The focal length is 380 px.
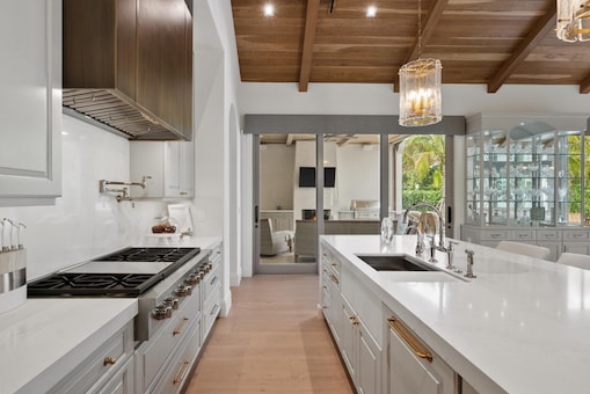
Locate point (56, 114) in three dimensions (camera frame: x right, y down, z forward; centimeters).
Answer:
(-84, -29, 129)

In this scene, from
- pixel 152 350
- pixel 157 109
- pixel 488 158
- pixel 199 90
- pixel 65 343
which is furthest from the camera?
pixel 488 158

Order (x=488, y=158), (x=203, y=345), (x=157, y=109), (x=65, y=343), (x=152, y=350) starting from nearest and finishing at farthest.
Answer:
(x=65, y=343) < (x=152, y=350) < (x=157, y=109) < (x=203, y=345) < (x=488, y=158)

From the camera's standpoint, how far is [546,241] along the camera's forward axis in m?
5.59

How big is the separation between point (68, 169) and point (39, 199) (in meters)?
0.86

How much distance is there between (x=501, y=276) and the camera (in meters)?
1.85

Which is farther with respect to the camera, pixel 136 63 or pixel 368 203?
pixel 368 203

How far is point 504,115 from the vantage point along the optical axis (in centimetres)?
561

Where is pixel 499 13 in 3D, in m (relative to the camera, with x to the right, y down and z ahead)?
(2.59, -2.34, 4.97)

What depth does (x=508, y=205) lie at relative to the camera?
5630 mm

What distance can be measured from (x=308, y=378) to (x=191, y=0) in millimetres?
2877

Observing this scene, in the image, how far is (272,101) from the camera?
19.4 ft

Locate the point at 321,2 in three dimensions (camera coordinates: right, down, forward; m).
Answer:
(0.32, -2.41, 4.74)

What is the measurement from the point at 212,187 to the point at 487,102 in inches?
185

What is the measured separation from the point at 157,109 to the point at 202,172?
6.26ft

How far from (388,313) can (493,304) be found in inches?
15.2

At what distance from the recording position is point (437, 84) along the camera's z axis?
3.12 meters

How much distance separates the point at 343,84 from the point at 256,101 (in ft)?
4.58

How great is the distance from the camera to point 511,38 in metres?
5.35

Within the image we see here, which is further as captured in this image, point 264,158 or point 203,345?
point 264,158

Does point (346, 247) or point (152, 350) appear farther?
point (346, 247)

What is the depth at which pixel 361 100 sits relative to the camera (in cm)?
603

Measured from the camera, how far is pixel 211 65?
4029 millimetres
